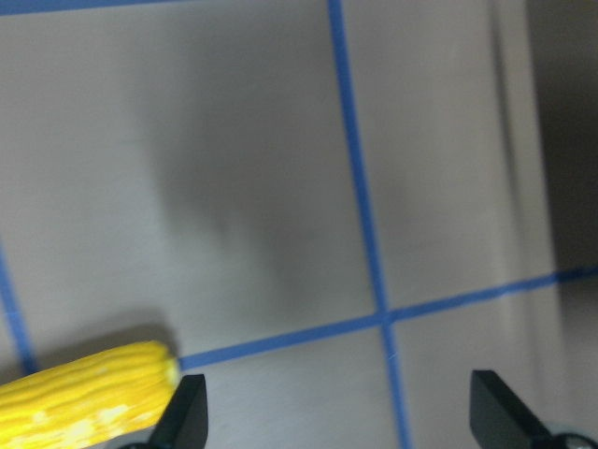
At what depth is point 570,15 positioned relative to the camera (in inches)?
12.85

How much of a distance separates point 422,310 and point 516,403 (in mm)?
218

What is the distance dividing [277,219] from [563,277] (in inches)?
9.69

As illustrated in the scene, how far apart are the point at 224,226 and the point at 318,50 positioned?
13.4 cm

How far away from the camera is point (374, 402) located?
1.109ft

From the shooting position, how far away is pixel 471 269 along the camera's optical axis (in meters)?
0.339

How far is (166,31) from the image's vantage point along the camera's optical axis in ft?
0.883

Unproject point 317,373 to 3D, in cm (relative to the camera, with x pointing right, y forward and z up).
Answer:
(1.1, 32.4, -11.2)

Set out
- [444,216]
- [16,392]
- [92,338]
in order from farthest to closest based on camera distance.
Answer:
[444,216] > [92,338] > [16,392]

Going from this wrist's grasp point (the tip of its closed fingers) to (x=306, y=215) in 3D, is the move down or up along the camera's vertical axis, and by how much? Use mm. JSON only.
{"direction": "up", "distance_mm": 64}

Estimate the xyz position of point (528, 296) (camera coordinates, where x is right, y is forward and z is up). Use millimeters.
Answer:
(184, 353, -60)

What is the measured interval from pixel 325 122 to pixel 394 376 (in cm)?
20.2

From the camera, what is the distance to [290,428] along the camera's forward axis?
0.327 m

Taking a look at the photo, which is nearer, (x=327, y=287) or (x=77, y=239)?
(x=77, y=239)

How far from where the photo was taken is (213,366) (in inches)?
12.11

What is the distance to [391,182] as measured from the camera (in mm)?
315

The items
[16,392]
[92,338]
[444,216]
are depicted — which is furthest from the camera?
[444,216]

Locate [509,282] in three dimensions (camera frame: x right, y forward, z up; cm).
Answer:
(16.7, 34.8, -4.8)

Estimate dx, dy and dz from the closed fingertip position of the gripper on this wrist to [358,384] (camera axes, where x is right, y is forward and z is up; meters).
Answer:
(0.031, 0.172, -0.066)

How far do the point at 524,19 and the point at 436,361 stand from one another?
0.269 m

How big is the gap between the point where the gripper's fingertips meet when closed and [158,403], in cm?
15.4

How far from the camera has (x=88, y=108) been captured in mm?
268

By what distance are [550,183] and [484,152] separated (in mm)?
65

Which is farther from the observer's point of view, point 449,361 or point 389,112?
point 449,361

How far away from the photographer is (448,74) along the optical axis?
31.2 cm

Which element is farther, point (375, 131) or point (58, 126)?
point (375, 131)

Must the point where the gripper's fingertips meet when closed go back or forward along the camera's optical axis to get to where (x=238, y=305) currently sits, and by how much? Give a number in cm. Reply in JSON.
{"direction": "forward", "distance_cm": 14.4}
